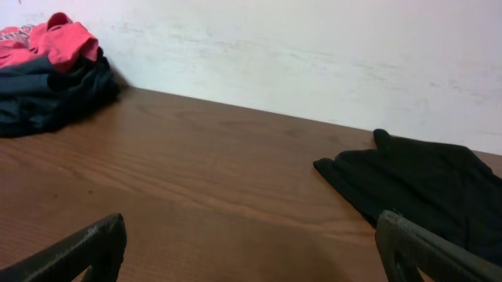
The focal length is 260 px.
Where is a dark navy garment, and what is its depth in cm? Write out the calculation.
Location: (49, 98)
Edge pixels: (51, 64), (61, 126)
Size in the image = sqrt((61 - 51)^2 + (126 - 64)^2) = 63 px
Physical size ≈ 10.7 cm
Depth = focal length * physical size / size in the image = 260 * 10.7 / 63 = 44.2 cm
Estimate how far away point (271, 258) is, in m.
0.277
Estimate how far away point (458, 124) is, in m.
0.550
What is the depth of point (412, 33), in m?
0.484
